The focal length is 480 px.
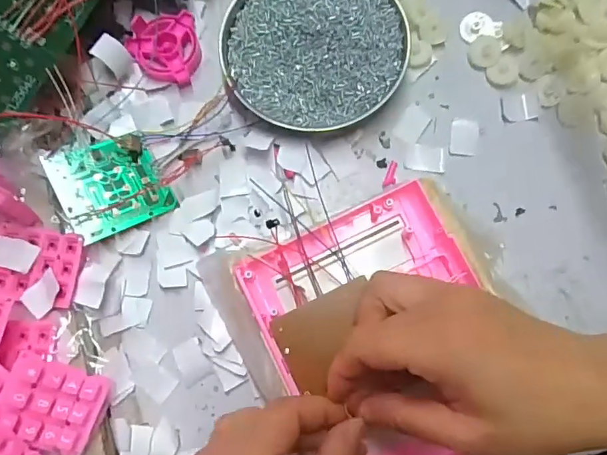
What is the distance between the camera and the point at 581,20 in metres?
0.37

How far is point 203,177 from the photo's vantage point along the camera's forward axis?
0.36 meters

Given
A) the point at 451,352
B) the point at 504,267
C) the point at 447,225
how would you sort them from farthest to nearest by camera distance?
the point at 504,267
the point at 447,225
the point at 451,352

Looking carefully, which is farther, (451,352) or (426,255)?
(426,255)

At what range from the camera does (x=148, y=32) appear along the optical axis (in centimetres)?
37.0

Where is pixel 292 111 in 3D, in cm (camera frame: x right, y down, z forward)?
(-0.8, -8.5, 35.9)

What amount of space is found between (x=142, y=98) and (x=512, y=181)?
28.5 centimetres

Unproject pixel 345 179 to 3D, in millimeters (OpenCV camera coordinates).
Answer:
(31, -36, 360)

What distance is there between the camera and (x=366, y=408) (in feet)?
0.83

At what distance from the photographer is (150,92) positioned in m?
0.38

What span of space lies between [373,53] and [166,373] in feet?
0.89

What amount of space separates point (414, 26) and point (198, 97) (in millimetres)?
175

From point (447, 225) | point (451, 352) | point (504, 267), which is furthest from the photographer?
point (504, 267)

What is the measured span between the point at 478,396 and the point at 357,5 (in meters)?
0.28

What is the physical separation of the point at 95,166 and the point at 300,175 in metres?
0.15

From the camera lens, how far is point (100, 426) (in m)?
0.32

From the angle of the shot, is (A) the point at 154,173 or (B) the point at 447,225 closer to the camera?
(B) the point at 447,225

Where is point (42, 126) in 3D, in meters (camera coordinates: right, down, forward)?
(-0.179, -0.069, 0.334)

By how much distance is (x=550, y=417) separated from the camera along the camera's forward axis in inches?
7.93

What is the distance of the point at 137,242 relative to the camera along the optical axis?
13.87 inches

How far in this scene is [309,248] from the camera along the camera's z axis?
312 mm

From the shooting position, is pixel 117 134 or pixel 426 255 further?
pixel 117 134

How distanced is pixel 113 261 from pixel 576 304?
32.8cm
